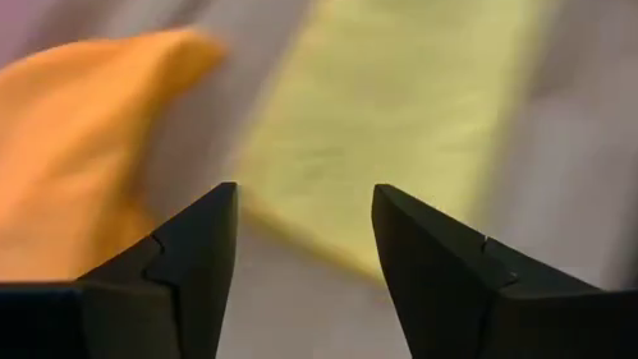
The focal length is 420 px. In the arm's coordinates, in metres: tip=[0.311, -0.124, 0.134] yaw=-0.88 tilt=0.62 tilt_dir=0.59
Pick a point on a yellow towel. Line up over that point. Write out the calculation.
Yellow towel: pixel (395, 90)
Spot straight below the gripper: (274, 228)
Error right in the picture ~ 0.083 m
Error up in the picture ~ 0.093 m
Picture right, in the arm's axes = (cos(yaw), sin(yaw)) = (cos(-0.88), sin(-0.88)) = (0.637, -0.771)
Picture up, in the arm's axes = (-sin(yaw), cos(yaw)) = (0.771, 0.637)
Move = error right * picture right + error up * picture up = 0.083 * (0.637, -0.771) + 0.093 * (0.771, 0.637) = (0.125, -0.005) m
New position = tip + move = (0.311, -0.124) + (0.125, -0.005) = (0.436, -0.129) m
Length of the move = sqrt(0.125**2 + (-0.005)**2) = 0.125 m
Lined up before moving (within 0.02 m)? 0.125 >= 0.02, so no
